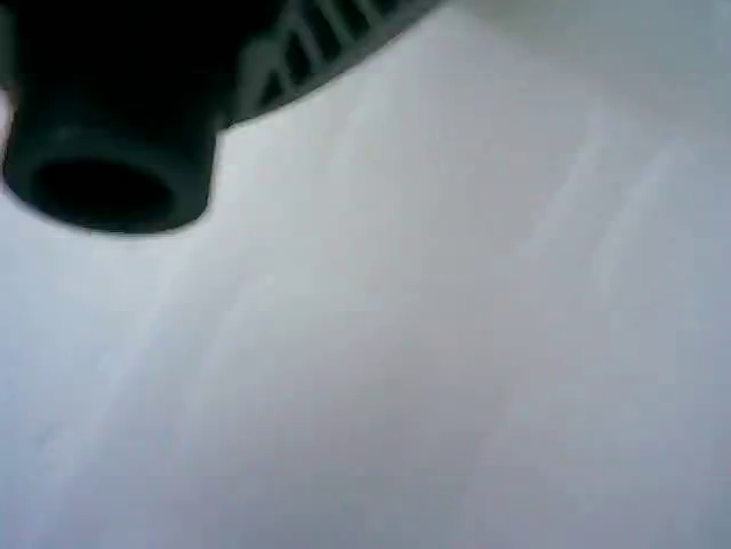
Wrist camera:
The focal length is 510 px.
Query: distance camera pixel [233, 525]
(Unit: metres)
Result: Approx. 0.257 m
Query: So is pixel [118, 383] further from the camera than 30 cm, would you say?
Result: No
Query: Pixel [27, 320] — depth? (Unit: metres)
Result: Approx. 0.252 m
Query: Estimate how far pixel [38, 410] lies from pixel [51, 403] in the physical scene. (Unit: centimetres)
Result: Approx. 0.8 cm
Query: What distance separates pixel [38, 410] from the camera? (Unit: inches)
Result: Approx. 9.9 in
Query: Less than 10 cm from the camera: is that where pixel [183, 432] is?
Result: No
